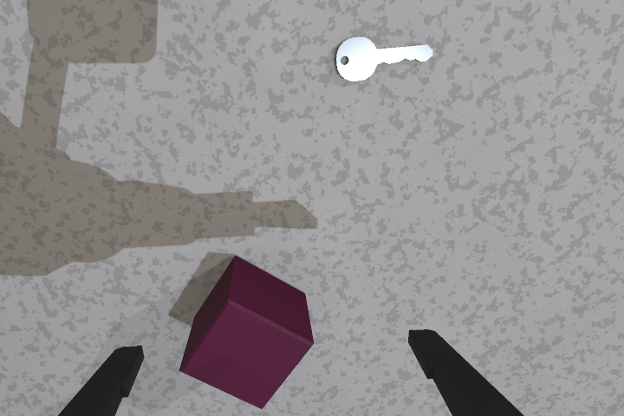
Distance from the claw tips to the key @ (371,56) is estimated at 14 cm.
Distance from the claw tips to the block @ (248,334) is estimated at 6 cm.
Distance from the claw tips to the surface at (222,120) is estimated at 12 cm.
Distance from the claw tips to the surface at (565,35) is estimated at 20 cm.
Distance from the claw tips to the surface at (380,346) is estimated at 14 cm.
